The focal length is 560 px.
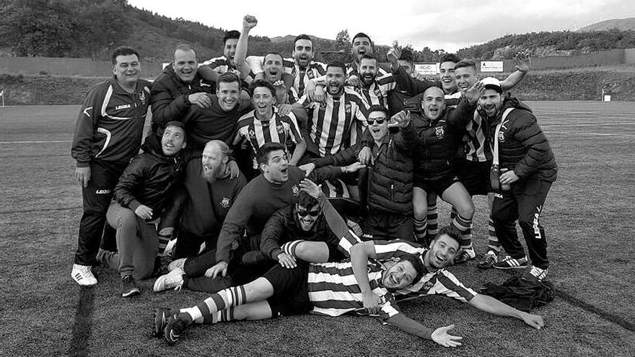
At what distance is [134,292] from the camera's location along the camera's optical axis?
4352mm

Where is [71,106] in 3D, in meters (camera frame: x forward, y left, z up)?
(40.56, 17.93, 5.25)

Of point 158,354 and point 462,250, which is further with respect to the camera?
point 462,250

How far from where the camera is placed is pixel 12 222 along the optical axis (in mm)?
6723

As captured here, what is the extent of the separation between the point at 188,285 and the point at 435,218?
2529 mm

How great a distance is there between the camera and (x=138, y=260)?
4.80 meters

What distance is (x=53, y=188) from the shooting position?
29.4ft

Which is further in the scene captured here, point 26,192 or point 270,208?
point 26,192

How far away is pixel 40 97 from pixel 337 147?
153 feet

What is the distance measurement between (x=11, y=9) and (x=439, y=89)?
70736mm

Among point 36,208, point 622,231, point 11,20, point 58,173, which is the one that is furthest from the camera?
point 11,20

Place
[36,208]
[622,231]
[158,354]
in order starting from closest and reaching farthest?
1. [158,354]
2. [622,231]
3. [36,208]

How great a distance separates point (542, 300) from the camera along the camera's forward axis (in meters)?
4.13

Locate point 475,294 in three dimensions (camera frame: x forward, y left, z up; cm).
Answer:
(384, -109, -80)

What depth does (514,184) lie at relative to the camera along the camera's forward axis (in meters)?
4.77

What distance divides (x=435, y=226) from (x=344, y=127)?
1370 mm

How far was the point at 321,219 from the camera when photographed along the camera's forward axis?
4441 millimetres

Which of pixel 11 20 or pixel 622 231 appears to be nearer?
pixel 622 231

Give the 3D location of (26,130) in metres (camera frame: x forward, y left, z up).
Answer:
(19.20, 10.03, 1.64)

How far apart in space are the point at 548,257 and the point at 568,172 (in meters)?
5.38

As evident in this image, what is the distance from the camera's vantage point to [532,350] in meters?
3.40

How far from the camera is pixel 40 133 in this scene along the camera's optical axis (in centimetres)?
1838

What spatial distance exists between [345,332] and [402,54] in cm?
391
